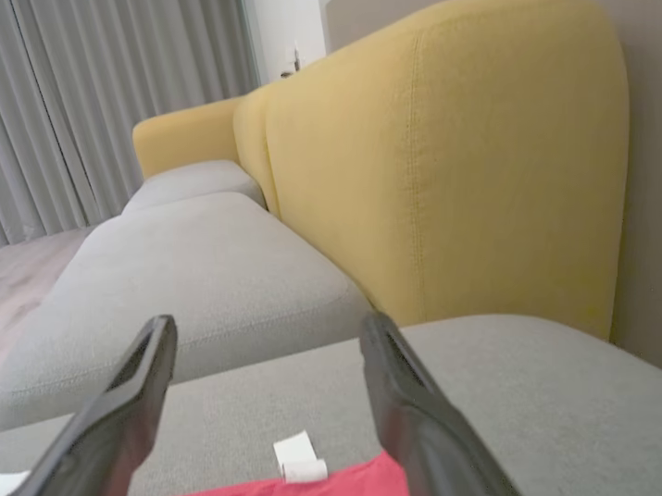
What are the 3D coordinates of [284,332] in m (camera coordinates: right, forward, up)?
(-0.063, 0.609, -0.115)

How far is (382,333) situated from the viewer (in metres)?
0.104

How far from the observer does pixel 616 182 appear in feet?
1.993

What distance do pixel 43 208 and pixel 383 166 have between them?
11.511 feet

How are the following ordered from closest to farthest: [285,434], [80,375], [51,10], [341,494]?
[341,494] < [285,434] < [80,375] < [51,10]

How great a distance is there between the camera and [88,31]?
3096 millimetres

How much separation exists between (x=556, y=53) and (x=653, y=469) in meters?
0.442

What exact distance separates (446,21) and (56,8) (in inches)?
136.36

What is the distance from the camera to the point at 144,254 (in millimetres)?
882

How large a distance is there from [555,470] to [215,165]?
2.359 metres

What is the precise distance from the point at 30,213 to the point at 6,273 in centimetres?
102.5

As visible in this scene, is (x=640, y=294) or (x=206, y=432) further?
(x=640, y=294)

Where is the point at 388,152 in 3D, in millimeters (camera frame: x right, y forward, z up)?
(67, 582, 115)

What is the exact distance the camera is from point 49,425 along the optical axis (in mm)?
371

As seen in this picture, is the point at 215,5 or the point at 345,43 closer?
the point at 345,43

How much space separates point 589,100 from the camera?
567 mm

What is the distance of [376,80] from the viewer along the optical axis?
1.967ft

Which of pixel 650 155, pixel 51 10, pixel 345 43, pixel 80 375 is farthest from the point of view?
pixel 51 10

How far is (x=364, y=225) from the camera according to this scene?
0.687 meters

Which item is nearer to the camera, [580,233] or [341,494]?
[341,494]

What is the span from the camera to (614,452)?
28.4cm

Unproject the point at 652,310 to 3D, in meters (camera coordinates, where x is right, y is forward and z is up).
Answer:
(0.413, 0.641, -0.083)

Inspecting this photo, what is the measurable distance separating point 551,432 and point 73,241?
10.656 feet
